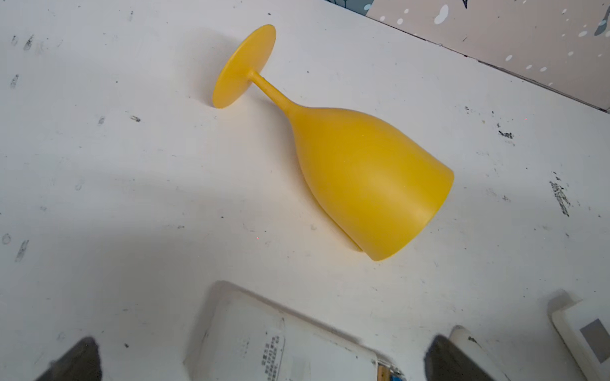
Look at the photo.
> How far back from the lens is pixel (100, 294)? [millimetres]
183 mm or so.
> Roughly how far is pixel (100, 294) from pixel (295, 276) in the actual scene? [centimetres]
My estimate is 12.6 cm.
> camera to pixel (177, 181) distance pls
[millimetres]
Roughly 234 mm.
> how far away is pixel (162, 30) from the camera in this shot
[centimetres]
Depth: 29.0 cm.
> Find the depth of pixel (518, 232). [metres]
It's about 0.391 m away.
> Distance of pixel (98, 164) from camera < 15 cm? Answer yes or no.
No
